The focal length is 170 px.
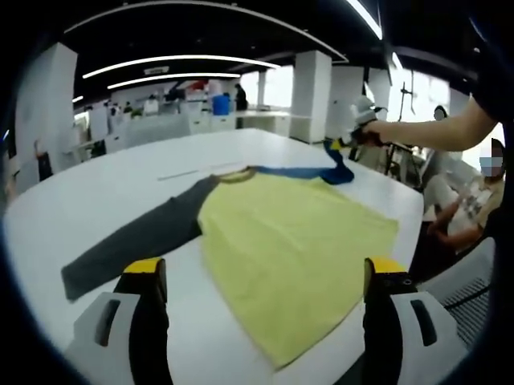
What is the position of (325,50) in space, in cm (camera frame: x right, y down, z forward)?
(160.8, -364.4, 317.4)

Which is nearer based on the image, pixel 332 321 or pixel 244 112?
pixel 332 321

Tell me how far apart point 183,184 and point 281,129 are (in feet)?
9.719

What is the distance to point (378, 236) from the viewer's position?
0.269m

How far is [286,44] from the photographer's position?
3338 millimetres

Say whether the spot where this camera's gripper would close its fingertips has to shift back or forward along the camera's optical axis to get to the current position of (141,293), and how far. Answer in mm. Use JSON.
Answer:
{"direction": "back", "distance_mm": 69}

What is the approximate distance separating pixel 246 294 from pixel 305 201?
252 mm

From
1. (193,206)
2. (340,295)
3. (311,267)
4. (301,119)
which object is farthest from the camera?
(301,119)

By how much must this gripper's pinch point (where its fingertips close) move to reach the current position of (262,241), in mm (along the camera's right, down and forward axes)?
(1, 33, 139)

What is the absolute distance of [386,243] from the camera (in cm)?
25.3

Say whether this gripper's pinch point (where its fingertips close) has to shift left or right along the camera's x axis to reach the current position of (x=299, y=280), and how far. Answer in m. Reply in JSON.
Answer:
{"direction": "right", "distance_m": 0.049}

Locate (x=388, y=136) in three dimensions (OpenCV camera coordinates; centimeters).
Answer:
(30.5, -12.7, 32.3)

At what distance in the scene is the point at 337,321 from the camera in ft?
0.464

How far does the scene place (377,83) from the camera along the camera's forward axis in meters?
3.167

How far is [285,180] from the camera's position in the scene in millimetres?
457

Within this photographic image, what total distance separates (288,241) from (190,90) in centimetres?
667.9

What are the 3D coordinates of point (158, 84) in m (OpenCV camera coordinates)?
(-3.987, -3.934, 4.593)

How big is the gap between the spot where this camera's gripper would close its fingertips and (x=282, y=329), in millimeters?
107

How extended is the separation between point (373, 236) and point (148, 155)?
2.804ft

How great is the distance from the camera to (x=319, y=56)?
10.811 feet

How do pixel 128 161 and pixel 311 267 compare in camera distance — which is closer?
pixel 311 267

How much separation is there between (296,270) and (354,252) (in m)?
0.109

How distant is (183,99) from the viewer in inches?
200.30

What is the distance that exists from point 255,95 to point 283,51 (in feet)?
7.342

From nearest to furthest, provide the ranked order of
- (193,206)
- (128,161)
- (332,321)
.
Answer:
(332,321) → (193,206) → (128,161)

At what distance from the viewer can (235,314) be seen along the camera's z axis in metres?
0.153

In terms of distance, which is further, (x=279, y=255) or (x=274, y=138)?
(x=274, y=138)
